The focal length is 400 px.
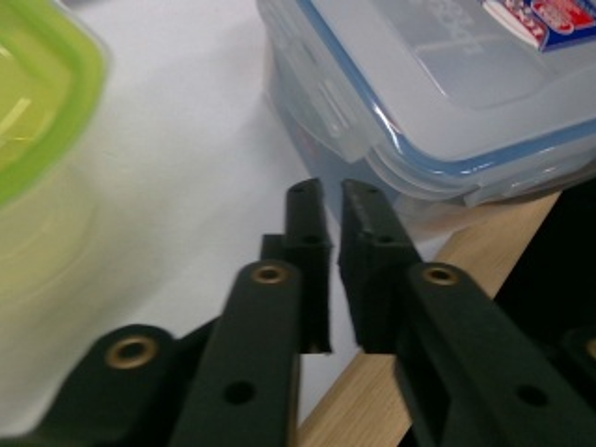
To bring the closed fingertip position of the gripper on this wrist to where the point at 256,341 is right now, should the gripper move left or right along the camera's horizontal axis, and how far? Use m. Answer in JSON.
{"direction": "left", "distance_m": 0.018}

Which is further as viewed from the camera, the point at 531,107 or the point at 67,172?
the point at 67,172

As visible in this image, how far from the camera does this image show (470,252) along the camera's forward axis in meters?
0.18

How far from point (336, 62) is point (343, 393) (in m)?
0.11

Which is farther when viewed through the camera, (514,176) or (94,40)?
(94,40)

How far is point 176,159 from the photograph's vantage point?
178 millimetres

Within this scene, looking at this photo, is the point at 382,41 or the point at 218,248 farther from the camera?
the point at 218,248

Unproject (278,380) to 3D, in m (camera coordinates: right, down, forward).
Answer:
(-0.003, 0.021, 0.053)

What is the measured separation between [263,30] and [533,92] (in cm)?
16.1

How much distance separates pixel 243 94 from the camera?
0.675ft

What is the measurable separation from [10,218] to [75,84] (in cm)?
7.4

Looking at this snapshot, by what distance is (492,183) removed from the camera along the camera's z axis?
0.12m

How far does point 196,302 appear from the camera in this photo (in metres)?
0.15

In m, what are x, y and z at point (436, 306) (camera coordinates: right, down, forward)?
(0.023, 0.014, 0.067)

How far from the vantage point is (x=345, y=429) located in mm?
133

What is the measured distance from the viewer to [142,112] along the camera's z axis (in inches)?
7.42

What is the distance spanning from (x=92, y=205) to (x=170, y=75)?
83 mm

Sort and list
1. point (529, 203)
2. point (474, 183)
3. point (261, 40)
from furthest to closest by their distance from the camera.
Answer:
point (261, 40) → point (529, 203) → point (474, 183)

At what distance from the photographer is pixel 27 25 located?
20.1 cm

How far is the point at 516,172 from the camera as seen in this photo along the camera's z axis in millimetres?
119

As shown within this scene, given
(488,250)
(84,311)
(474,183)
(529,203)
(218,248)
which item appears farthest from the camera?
(529,203)

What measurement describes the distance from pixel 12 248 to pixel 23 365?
0.04m

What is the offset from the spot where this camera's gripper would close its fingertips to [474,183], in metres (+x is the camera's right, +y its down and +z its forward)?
(0.038, -0.018, 0.002)

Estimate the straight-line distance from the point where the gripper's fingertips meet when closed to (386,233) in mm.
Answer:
28

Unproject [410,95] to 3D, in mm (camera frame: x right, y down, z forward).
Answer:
(34, -39, 121)

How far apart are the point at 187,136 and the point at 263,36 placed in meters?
0.09

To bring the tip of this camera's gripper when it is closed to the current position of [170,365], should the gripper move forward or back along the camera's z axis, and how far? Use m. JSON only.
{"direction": "back", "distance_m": 0.053}
